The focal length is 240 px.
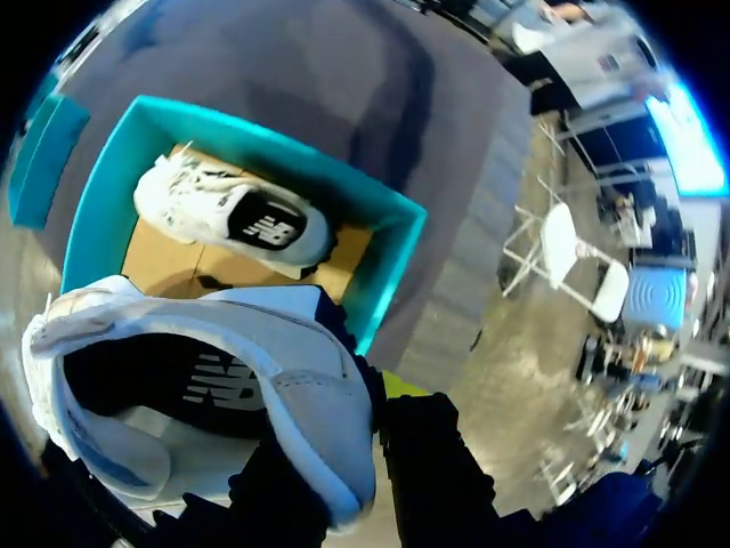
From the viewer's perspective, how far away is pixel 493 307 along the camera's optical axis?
1347 millimetres

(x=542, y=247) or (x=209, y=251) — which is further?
(x=542, y=247)

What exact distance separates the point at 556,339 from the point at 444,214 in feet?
6.940

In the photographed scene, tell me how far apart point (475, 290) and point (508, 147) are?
1.071 ft

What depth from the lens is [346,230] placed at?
32.5 centimetres

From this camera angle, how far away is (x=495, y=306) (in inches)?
53.21

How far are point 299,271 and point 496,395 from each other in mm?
1796

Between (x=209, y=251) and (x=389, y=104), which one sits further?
(x=389, y=104)

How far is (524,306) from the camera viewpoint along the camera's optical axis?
4.678ft

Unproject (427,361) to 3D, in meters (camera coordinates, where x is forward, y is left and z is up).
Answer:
(0.374, -0.107, -0.135)

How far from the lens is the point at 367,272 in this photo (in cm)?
27.4

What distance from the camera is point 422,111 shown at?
1.124 ft

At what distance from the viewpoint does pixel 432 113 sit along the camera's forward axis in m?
0.347

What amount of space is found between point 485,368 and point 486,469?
132.0 cm

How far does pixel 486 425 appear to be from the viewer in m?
1.457

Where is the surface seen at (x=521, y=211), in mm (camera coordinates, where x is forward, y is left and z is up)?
(1320, -1068, 458)

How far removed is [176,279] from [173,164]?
16.3 centimetres

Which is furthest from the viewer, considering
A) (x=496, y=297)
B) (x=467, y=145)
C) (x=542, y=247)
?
(x=496, y=297)

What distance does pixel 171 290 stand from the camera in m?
0.268

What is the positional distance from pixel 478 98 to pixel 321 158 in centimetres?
45.5

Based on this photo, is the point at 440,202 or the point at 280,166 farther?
the point at 440,202

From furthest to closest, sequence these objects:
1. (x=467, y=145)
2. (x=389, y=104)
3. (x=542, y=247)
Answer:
(x=542, y=247) > (x=467, y=145) > (x=389, y=104)

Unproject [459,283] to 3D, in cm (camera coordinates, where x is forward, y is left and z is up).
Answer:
(37.8, -15.9, -0.6)
